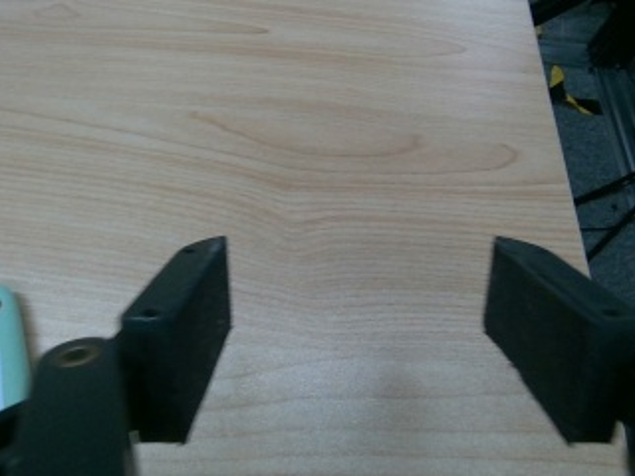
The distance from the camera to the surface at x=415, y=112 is 19.1 centimetres.
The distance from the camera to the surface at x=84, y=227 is 15.8 centimetres.
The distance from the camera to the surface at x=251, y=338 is 14.3 centimetres.
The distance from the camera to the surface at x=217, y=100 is 18.9 centimetres.
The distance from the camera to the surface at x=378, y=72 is 20.1 centimetres.
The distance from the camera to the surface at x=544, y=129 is 19.0 centimetres.
